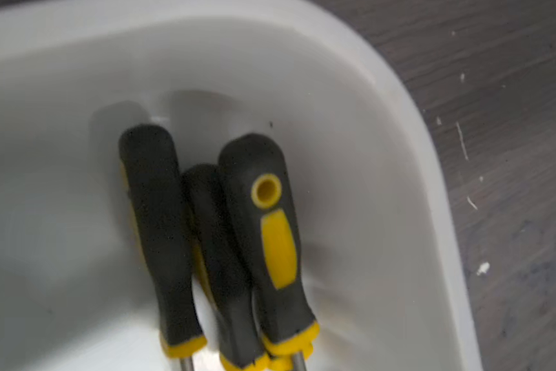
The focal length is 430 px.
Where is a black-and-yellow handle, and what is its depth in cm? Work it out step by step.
Location: (148, 148)
Edge pixels: (141, 124), (189, 355)
Size in the image = sqrt((189 - 141)**2 + (355 - 124)**2) = 236 px
Real size ~ 5.6 cm
Distance from the camera = focal length * real size / size in the image = 430 * 5.6 / 236 = 10.2 cm
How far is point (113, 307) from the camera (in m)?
0.119
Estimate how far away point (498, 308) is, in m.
0.201
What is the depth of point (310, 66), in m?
0.082
